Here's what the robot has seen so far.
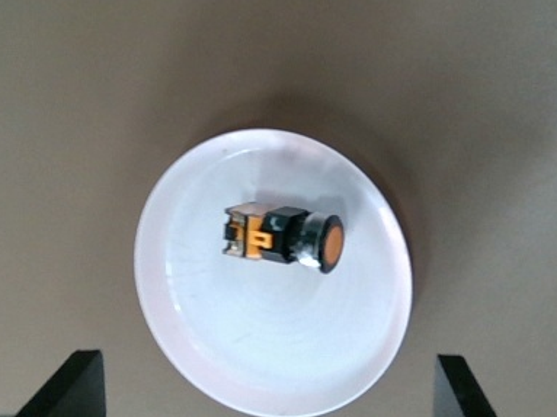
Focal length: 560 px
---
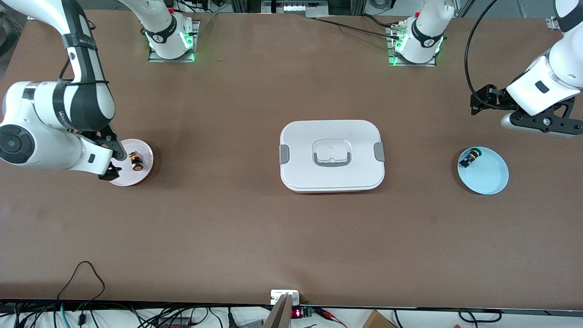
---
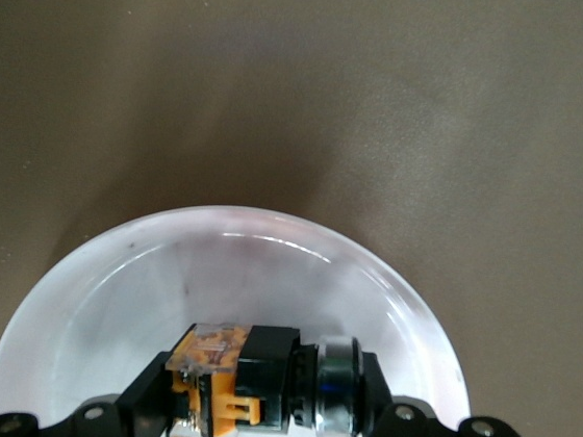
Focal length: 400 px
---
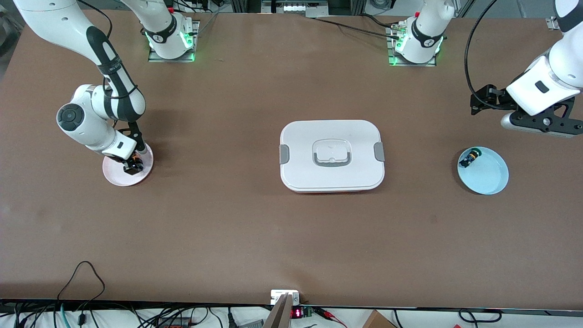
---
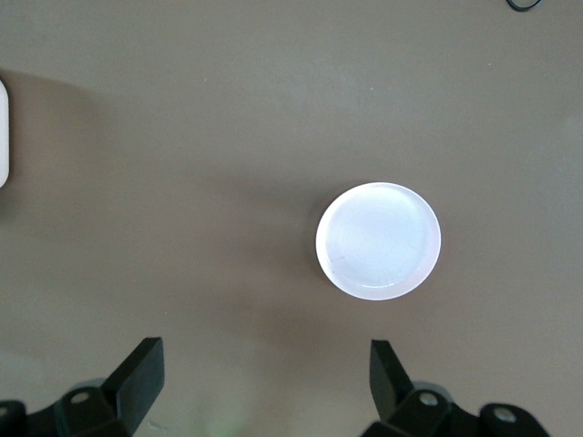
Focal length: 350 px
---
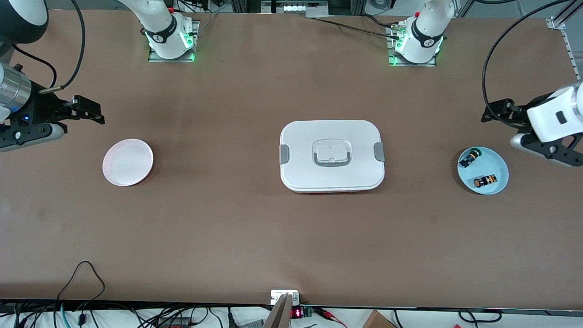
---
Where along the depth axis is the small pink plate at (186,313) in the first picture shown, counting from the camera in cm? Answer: roughly 39.9 cm
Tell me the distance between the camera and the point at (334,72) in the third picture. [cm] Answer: roughly 15.1 cm
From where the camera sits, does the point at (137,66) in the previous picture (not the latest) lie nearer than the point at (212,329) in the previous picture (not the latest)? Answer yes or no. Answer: yes
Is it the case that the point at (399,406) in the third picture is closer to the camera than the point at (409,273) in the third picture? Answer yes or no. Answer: yes
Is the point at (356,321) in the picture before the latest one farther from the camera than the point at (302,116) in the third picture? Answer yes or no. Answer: yes
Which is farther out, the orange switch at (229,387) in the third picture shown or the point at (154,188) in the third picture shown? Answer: the point at (154,188) in the third picture shown
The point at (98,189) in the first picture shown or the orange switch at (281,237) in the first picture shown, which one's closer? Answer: the orange switch at (281,237) in the first picture shown
